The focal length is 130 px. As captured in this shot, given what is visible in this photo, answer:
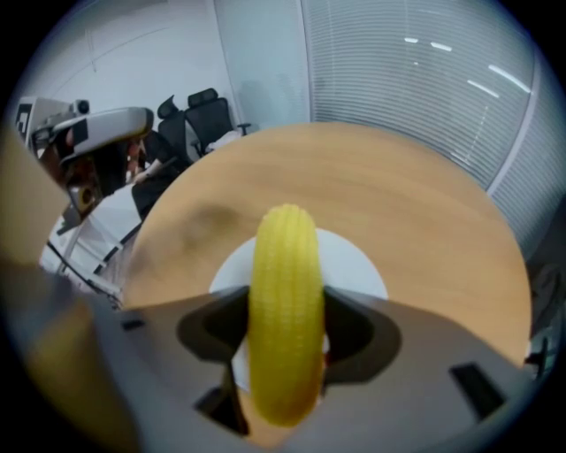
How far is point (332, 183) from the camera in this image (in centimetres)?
20.9

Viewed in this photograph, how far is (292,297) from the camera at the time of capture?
0.073 metres

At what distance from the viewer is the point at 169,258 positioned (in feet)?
0.465

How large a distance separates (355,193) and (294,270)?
0.549 feet

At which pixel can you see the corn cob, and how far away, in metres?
[286, 264], 0.079 metres

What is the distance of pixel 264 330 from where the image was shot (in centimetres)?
6.9

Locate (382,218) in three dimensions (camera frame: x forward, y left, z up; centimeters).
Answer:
(15.2, -12.6, 0.6)

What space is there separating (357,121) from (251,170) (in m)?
0.719

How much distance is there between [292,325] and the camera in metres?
0.068

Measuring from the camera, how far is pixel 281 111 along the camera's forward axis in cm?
91.6

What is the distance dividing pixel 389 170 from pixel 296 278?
300mm

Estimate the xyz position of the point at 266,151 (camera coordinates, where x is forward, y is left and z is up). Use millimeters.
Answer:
(335, 52, 195)

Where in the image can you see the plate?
[359,264]

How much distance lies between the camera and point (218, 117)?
47.99 inches

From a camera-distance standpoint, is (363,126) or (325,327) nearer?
(325,327)

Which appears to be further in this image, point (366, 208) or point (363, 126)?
point (363, 126)

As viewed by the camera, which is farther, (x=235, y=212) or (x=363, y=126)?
(x=363, y=126)

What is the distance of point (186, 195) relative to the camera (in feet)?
0.783

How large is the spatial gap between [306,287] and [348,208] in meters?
0.133
